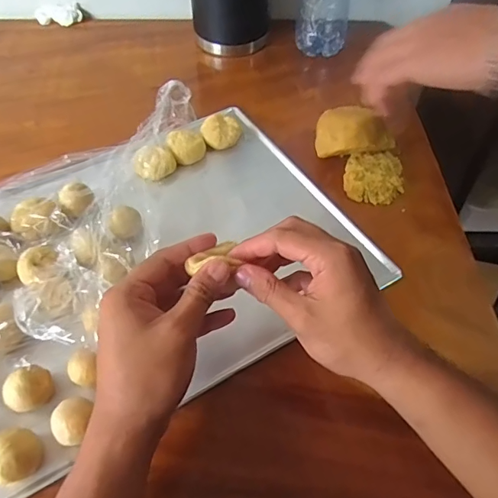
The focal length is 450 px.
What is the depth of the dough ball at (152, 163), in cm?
53.1
